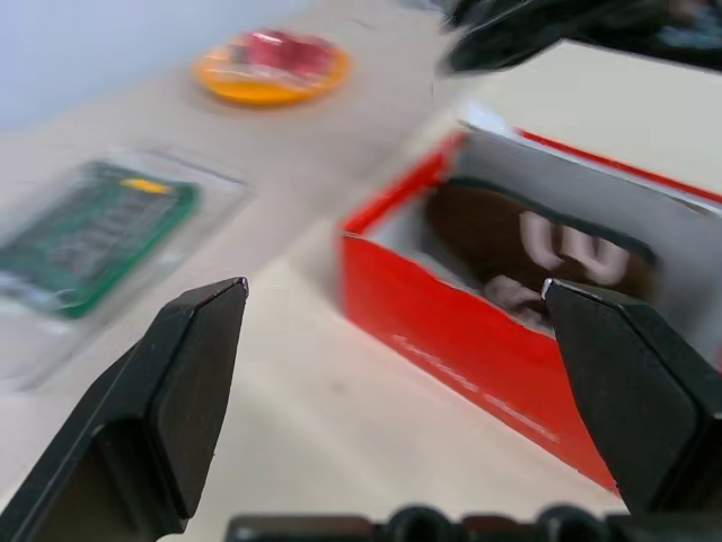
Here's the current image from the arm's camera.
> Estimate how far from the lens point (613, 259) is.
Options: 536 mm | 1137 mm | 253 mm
253 mm
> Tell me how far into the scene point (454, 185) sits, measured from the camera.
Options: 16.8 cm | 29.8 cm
29.8 cm
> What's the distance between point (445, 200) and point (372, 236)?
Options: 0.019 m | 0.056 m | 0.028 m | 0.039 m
0.056 m
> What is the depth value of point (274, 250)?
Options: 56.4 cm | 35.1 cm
35.1 cm
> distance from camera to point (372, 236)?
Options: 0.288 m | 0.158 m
0.288 m
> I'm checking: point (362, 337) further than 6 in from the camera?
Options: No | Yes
Yes
